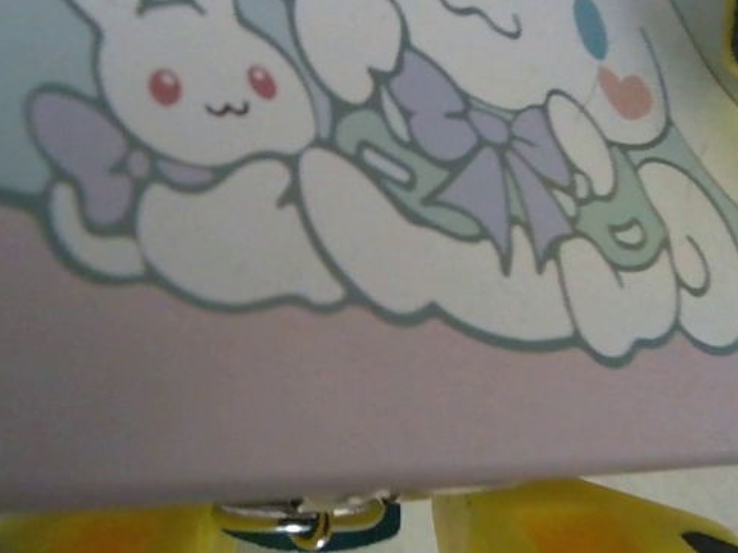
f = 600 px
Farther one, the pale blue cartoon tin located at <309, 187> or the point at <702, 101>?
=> point at <702, 101>
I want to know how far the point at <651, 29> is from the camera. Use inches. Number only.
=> 2.8
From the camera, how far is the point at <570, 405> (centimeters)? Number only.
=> 4.7
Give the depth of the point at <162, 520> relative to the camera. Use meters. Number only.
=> 0.068
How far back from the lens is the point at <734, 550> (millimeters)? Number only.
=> 65
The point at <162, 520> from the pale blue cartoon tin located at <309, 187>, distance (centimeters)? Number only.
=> 4.9
